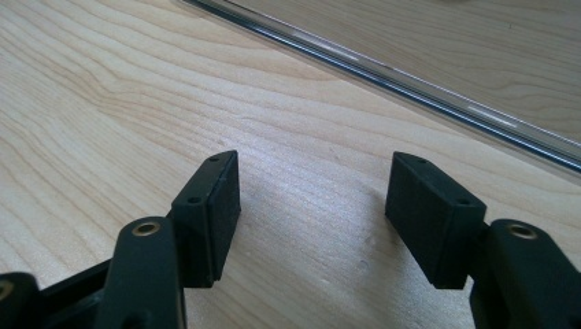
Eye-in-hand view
Camera-to-point at (x=100, y=55) range? Round it. Reply in plain English. Estimated at 0.15m.
From where the camera is, is the point at (x=141, y=125) the more distant one compared to the point at (x=407, y=51)? Reply YES or NO. NO
Estimate the real-world distance between the point at (x=343, y=110) and the point at (x=100, y=55). Round it. Reply in plain English. Straight line: 0.12m.
I'd like the distance from the camera to the point at (x=203, y=254). Round it. Reply in plain English. 0.07m or so.
Could you work out the distance between the point at (x=407, y=51) and the point at (x=141, y=125)? Round it. Reply in plain English. They're about 0.13m apart.
How far is the point at (x=495, y=126) from the point at (x=399, y=203)? Round it. Reply in plain English. It comes to 0.08m.
Estimate depth: the point at (x=343, y=110). Round it. Reply in plain English. The camera is 0.13m from the point at (x=343, y=110).
